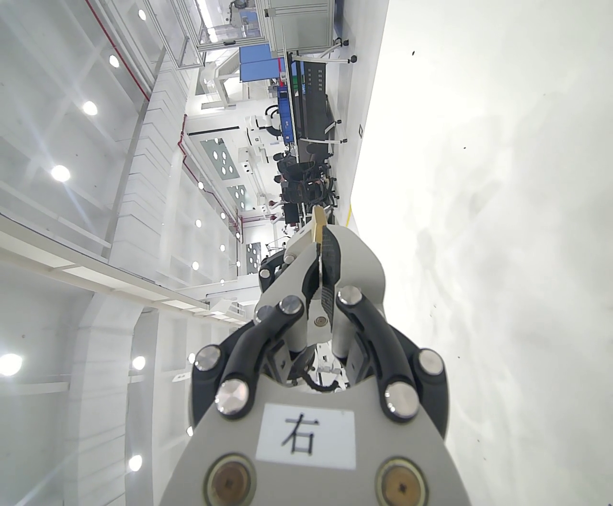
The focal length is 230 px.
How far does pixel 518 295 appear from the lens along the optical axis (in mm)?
176

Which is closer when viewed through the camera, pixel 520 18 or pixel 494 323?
pixel 520 18

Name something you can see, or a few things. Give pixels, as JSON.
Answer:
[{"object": "key", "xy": [318, 275]}]

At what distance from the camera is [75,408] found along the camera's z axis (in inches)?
93.15

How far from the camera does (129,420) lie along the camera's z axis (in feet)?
10.32

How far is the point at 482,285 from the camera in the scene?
0.705 feet

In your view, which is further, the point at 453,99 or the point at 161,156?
the point at 161,156

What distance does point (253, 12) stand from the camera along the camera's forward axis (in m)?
2.53

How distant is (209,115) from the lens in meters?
5.97

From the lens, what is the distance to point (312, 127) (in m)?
3.21

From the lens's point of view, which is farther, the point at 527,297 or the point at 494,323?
the point at 494,323

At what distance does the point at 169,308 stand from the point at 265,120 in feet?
12.55

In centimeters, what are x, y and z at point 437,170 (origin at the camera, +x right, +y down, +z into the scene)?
(14.8, -7.9, 25.2)

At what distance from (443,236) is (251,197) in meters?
7.27

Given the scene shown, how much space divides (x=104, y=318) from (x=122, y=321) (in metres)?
0.28

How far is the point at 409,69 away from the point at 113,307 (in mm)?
4126

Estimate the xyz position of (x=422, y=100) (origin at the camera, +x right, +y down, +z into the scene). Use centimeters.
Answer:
(13.3, -15.9, 25.0)

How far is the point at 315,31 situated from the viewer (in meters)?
2.57
